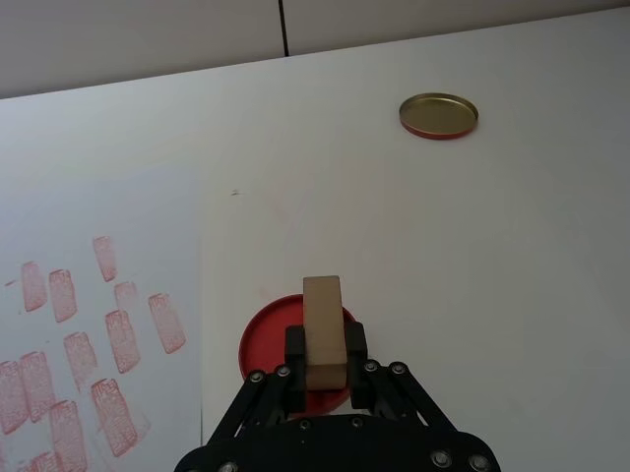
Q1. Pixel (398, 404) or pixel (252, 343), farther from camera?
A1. pixel (252, 343)

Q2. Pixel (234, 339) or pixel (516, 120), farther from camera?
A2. pixel (516, 120)

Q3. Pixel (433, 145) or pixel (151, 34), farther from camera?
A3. pixel (151, 34)

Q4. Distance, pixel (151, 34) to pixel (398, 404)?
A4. approx. 403 millimeters

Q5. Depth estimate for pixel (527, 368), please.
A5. approx. 195 millimeters

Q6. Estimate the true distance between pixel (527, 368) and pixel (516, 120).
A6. approx. 222 millimeters

